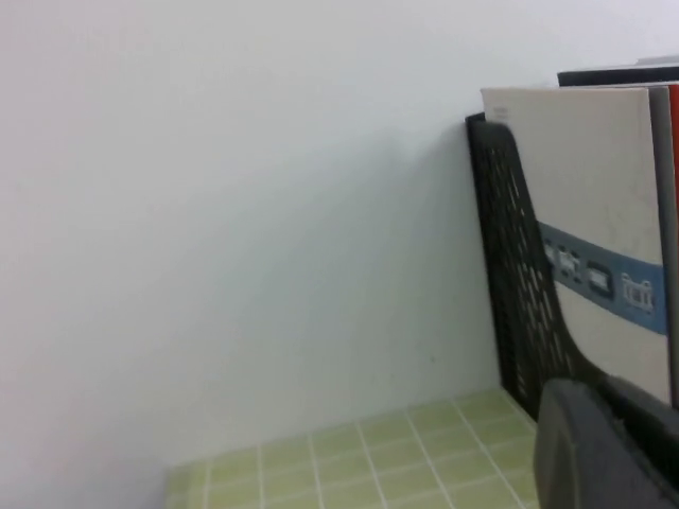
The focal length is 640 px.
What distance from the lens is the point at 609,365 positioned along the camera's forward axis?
17.70 inches

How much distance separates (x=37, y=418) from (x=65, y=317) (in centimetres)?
10.5

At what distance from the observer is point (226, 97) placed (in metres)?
0.567

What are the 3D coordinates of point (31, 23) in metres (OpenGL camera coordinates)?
(-0.254, 0.194, -0.531)

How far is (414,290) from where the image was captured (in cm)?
64.0

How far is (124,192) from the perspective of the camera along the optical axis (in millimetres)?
574

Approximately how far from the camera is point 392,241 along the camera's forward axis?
624 millimetres

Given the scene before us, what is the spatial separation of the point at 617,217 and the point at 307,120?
0.293 meters

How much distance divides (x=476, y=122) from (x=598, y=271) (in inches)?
7.79

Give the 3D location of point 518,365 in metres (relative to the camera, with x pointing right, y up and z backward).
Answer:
(0.168, -0.099, -0.618)

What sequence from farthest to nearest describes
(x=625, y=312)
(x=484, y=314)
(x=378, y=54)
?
1. (x=484, y=314)
2. (x=378, y=54)
3. (x=625, y=312)

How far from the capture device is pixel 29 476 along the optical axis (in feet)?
2.054

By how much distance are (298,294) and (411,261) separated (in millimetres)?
115

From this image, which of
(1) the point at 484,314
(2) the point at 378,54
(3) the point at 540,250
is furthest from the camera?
(1) the point at 484,314

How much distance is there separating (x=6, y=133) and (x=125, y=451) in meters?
0.314

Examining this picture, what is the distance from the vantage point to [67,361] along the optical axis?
605 mm

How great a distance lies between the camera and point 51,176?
1.842ft

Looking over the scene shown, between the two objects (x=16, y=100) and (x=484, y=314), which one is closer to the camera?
(x=16, y=100)

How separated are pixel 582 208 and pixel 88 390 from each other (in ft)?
1.536

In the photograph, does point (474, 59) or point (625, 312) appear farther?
point (474, 59)

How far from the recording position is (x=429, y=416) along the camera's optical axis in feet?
2.114

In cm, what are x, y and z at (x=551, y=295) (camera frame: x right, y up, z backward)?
(16.5, -2.7, -50.9)

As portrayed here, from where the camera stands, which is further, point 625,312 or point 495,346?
point 495,346
